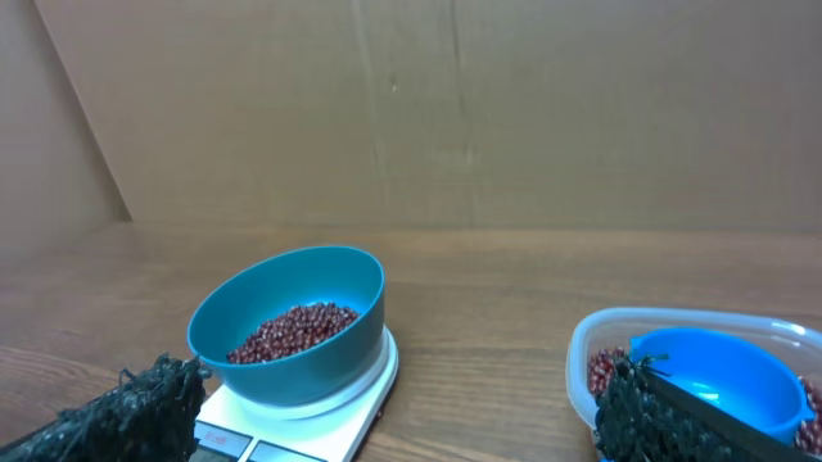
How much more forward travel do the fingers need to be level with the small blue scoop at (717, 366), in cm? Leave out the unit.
14.8

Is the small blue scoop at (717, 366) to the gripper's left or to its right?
right

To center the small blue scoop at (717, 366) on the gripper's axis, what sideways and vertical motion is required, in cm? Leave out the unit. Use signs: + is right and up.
21.1, -13.2

